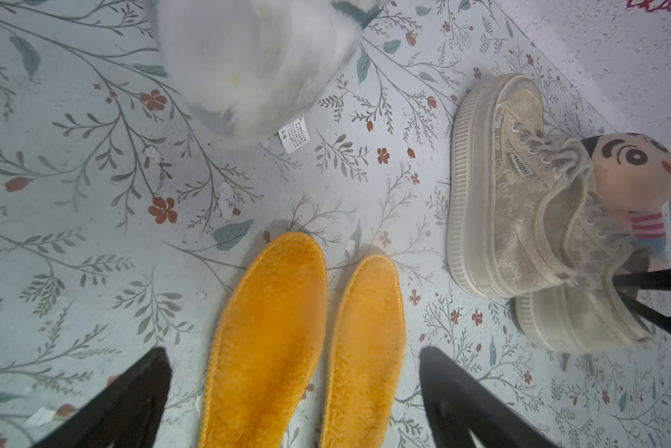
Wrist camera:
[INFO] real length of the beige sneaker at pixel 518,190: 23.0 cm
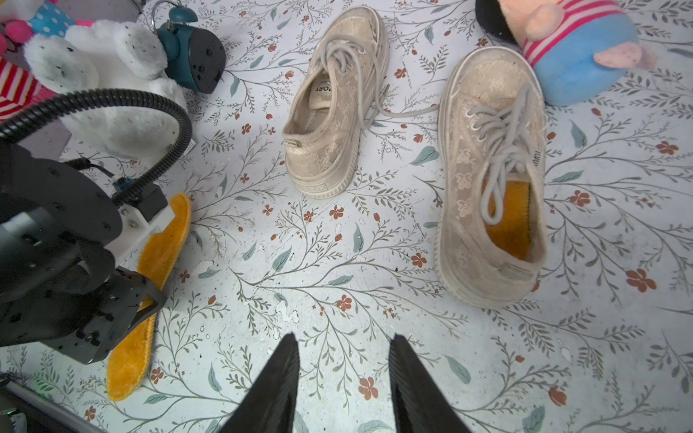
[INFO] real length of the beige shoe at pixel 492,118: 24.0 cm
